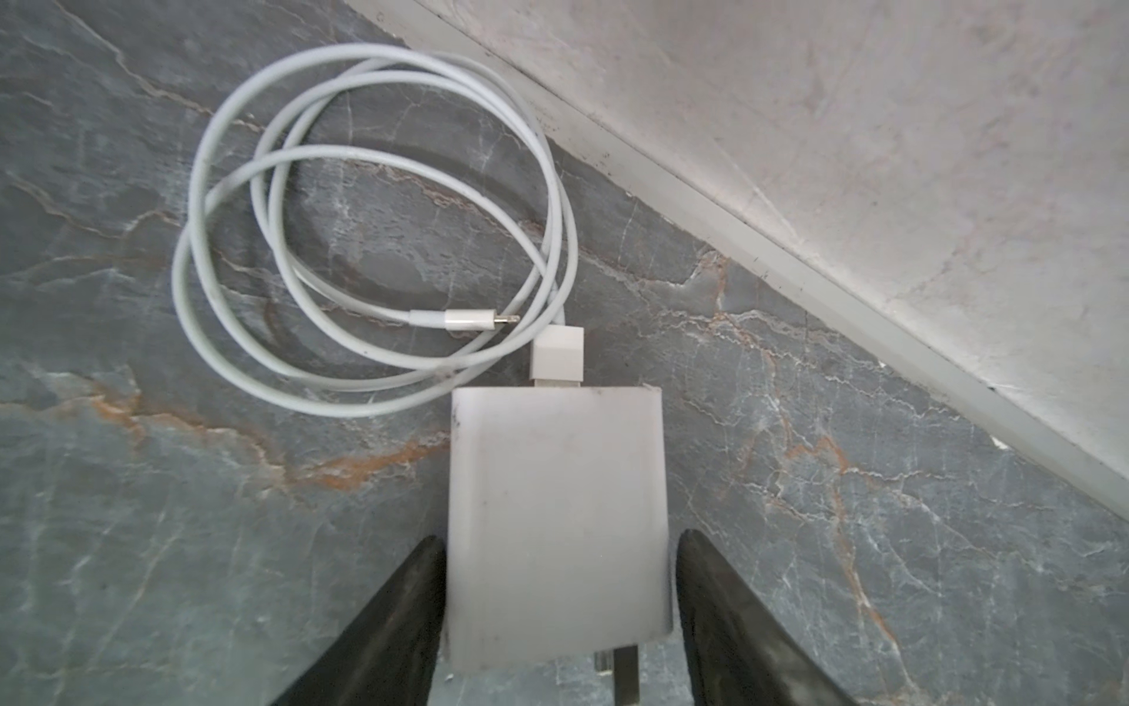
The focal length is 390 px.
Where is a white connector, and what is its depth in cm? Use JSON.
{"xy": [558, 344], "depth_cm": 10.2}
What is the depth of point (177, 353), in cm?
9.3
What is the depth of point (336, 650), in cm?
6.4
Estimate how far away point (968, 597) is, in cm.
14.2
